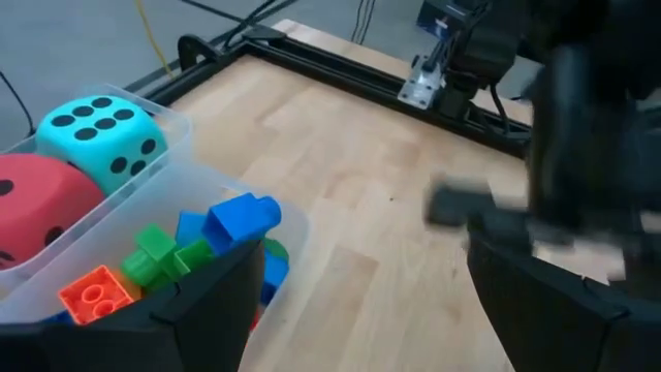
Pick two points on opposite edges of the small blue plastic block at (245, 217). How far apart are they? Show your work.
Real span: about 6.1 cm
Edge pixels: (203, 236), (278, 204)
Span in the image = sqrt((278 - 203)^2 + (236 - 204)^2) = 82 px
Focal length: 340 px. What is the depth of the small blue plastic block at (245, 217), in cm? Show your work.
Distance from the camera = focal length * real span / span in the image = 340 * 6.1 / 82 = 25.3 cm
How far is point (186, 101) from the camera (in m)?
0.47
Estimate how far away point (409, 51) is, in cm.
262.6
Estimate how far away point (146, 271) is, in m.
0.25
